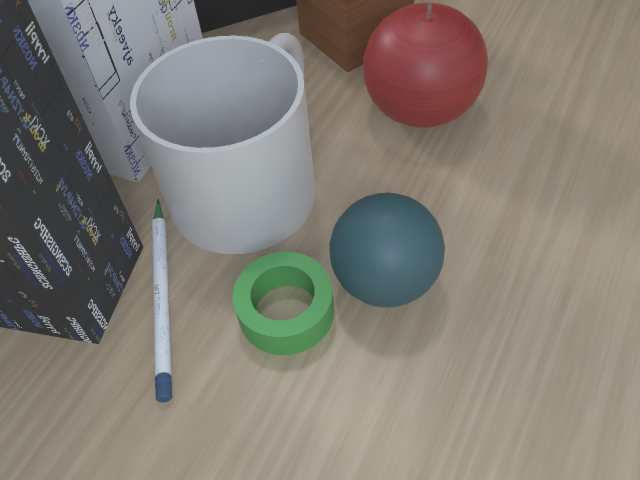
Compared with the ball at [387, 250], is the mug at [225, 110] farther from the camera? Reply YES or NO. -> YES.
Compared with the pen at [161, 309], is the surface at [398, 178] farther from the camera? Reply YES or NO. -> YES.
Compared with the surface at [97, 260], is the surface at [391, 27] farther from the camera? Reply YES or NO. -> YES.
Compared with the surface at [99, 241], is the surface at [176, 227] farther from the camera? Reply YES or NO. -> YES.
Calculate the distance from the pen at [161, 309] to the mug at [225, 110]. No need to be exact. Spell it out. -> Thirteen centimetres.
